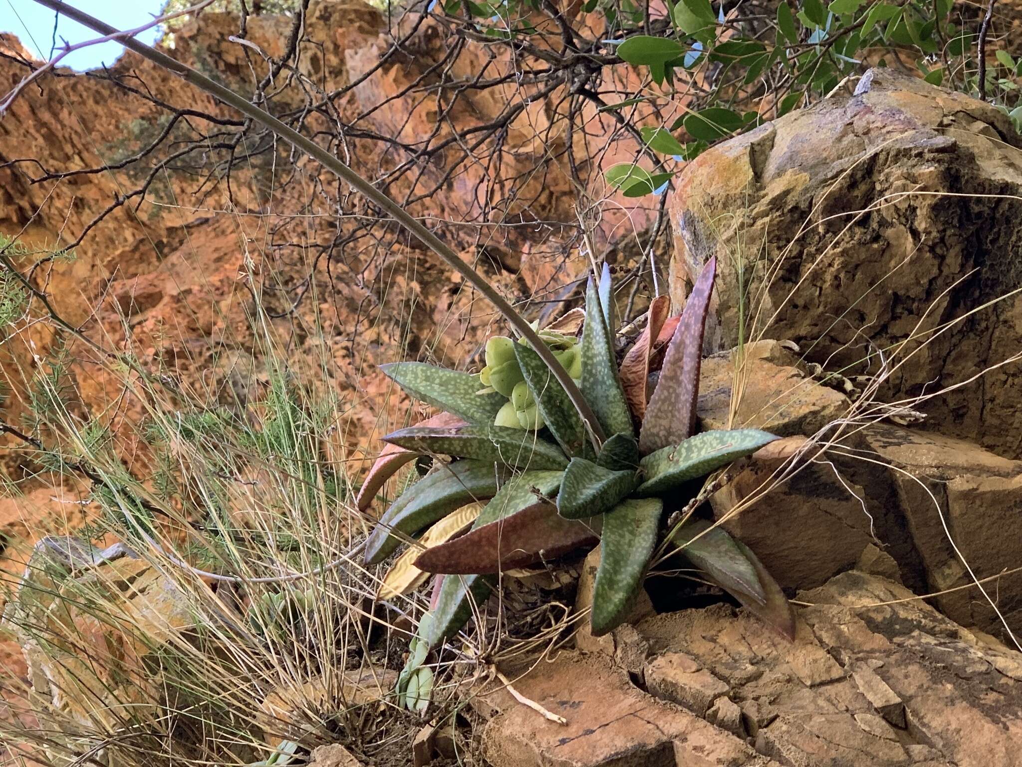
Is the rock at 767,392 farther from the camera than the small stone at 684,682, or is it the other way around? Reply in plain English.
Farther: the rock
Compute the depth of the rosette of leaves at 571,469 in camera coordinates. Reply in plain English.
About 772 mm.
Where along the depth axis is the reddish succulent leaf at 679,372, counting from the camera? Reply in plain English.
About 811 mm.
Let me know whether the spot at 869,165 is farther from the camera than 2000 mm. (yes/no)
no
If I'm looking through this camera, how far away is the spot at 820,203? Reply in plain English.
Somewhere near 892 mm.
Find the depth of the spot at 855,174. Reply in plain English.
Roughly 901 mm.
